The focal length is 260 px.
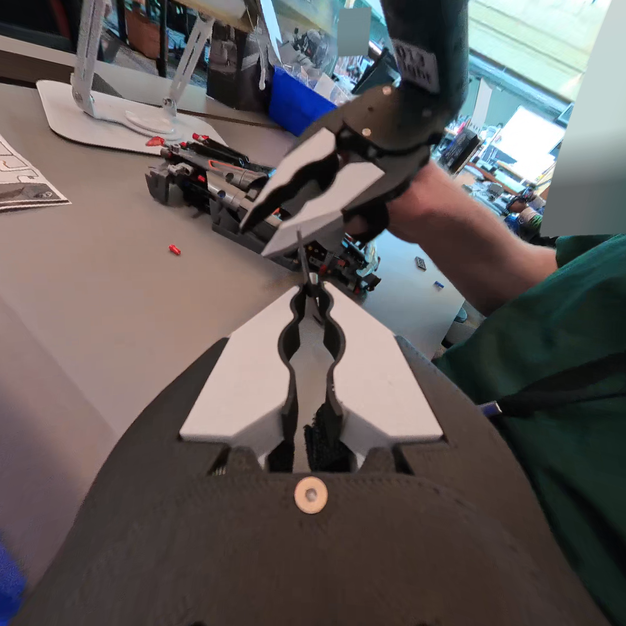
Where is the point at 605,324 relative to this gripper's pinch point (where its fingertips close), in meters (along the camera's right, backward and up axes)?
(0.202, -0.030, -0.023)

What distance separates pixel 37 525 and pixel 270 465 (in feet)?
0.344

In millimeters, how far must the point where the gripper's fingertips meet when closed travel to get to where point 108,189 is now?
263

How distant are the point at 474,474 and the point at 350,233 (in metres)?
0.193

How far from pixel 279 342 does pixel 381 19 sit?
6703mm

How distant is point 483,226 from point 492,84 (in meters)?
6.602

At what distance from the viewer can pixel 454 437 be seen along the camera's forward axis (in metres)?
0.063

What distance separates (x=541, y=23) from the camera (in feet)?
13.015

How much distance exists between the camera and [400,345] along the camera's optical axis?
0.298 ft

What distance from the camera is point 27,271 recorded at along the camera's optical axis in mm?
182

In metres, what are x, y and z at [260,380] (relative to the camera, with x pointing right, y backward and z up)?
(-0.016, -0.078, -0.020)

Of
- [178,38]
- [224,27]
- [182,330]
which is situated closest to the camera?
[182,330]

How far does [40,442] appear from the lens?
0.130 metres

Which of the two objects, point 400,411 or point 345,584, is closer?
point 345,584

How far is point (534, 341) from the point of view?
0.213 metres

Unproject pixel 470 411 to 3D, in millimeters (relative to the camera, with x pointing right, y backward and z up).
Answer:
(41, -69, -26)

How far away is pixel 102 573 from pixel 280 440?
4.2 centimetres

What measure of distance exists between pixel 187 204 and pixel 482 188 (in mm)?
2511

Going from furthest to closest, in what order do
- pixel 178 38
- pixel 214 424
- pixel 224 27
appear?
pixel 178 38, pixel 224 27, pixel 214 424

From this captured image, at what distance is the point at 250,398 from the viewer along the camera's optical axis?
7.2 centimetres

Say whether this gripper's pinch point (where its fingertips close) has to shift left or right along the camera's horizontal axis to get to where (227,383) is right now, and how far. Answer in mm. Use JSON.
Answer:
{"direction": "left", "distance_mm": 25}

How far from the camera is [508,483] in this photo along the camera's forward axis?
5.4cm

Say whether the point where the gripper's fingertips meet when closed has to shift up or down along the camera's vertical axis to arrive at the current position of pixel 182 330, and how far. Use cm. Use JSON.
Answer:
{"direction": "down", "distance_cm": 2.9}

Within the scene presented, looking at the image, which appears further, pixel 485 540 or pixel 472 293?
pixel 472 293

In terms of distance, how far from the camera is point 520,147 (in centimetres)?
447.2

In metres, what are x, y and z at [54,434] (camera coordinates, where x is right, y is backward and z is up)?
(-0.132, -0.134, -0.062)

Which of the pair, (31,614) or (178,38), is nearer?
(31,614)
